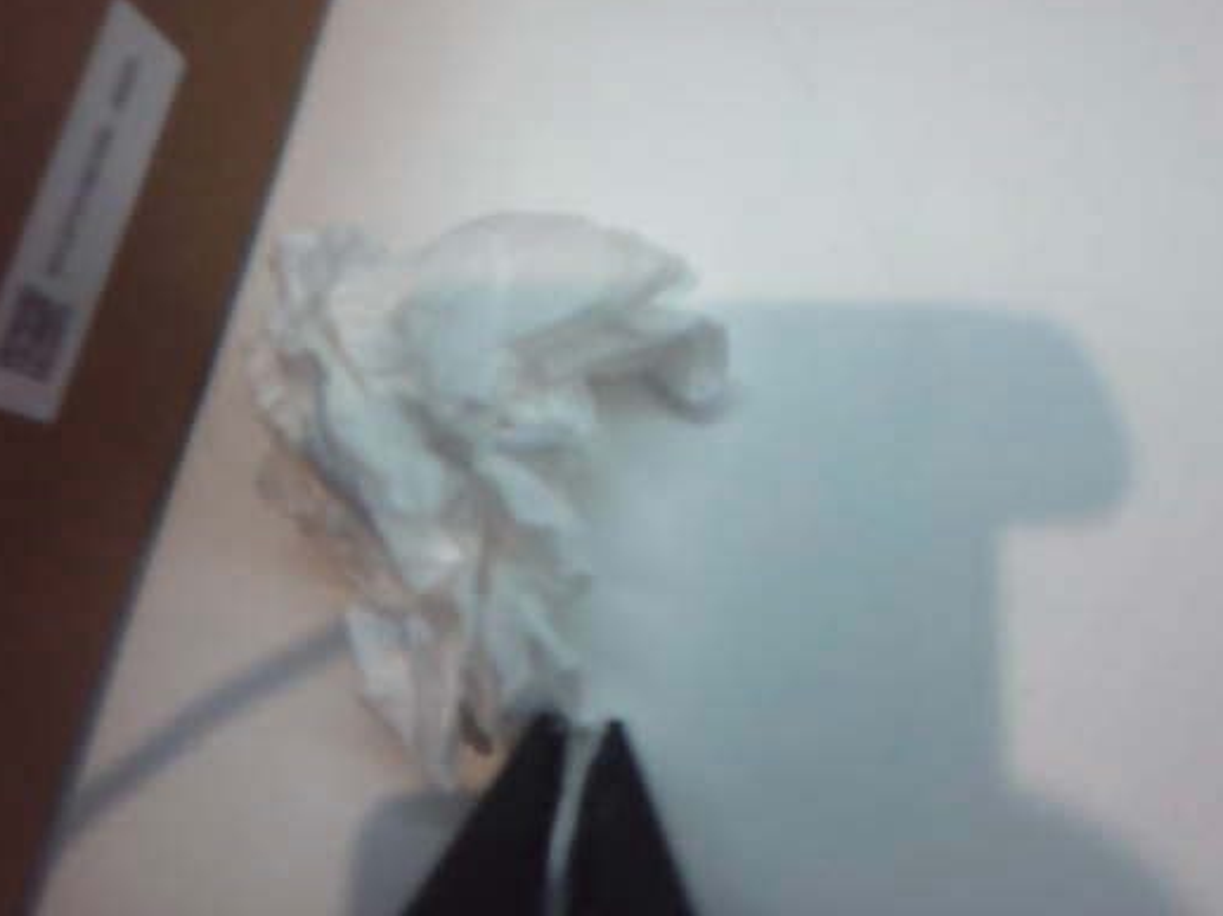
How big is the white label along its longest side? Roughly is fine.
about 4cm
